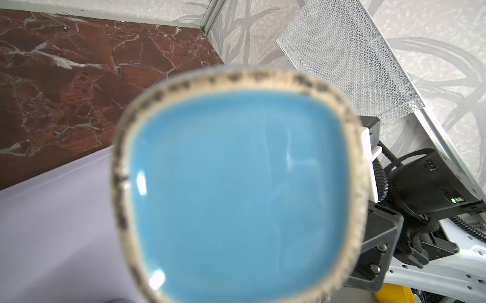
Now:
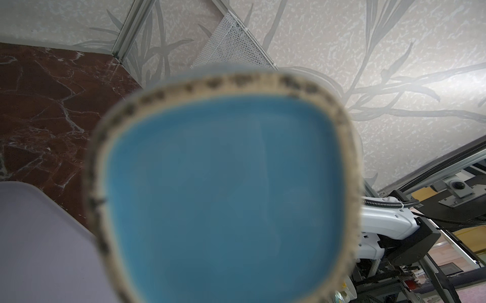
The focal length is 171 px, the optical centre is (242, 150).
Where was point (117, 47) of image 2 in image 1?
[204, 21]
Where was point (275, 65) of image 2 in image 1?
[382, 36]
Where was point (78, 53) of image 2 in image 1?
[177, 28]
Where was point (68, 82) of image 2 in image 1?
[170, 56]
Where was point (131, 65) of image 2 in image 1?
[214, 39]
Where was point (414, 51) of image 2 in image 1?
out of view
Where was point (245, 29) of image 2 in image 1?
out of view
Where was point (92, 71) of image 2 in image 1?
[186, 45]
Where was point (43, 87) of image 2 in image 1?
[155, 61]
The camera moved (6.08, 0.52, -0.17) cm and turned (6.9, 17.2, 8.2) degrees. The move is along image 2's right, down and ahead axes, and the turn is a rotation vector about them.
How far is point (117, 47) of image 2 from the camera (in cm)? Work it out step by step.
In image 1: (204, 21)
Lens distortion: small, but non-square pixels can throw off triangulation
Depth by eye ≈ 61.3 cm
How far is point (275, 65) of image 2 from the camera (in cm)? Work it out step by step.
In image 1: (382, 36)
Lens distortion: small, but non-square pixels can throw off triangulation
Depth by eye ≈ 54.5 cm
